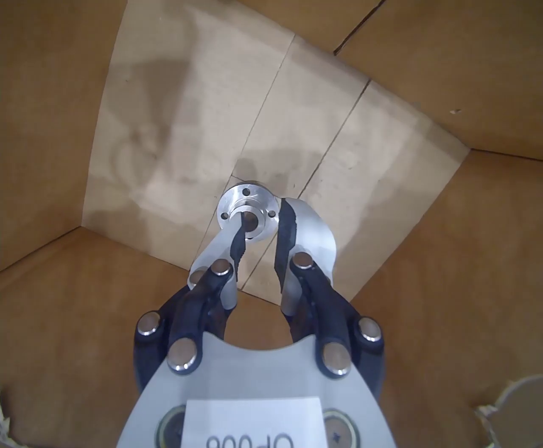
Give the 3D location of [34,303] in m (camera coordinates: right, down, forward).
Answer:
(-0.141, 0.053, 0.118)

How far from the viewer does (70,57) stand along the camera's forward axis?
0.11 m

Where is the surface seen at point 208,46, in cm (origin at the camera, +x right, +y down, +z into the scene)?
(-3.6, -12.1, 13.7)

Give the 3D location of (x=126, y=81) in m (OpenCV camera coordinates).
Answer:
(-0.101, -0.105, 0.148)

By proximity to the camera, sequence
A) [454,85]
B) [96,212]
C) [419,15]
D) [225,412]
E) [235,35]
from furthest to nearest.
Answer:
[96,212]
[235,35]
[454,85]
[419,15]
[225,412]

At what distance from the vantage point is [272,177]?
172 mm

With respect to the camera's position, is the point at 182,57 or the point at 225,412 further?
the point at 182,57

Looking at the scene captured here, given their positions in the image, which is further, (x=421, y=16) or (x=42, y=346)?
(x=42, y=346)

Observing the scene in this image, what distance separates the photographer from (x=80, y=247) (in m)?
0.17

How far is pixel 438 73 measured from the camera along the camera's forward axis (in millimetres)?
94

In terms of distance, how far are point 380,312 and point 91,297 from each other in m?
0.24

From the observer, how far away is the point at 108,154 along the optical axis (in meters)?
0.17

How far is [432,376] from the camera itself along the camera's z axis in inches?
4.78

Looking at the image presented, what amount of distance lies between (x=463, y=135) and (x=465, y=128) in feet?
0.05

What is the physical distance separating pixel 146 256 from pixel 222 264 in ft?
0.50

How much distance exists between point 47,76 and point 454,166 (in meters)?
0.30

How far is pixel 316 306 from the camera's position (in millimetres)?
68

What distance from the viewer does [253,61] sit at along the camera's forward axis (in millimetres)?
140

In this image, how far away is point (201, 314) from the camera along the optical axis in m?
0.07

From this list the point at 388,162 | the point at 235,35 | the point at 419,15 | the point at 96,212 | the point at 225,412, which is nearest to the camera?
the point at 225,412

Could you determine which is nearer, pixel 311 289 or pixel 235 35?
pixel 311 289

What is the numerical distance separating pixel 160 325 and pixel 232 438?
0.141ft

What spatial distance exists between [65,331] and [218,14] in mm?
226
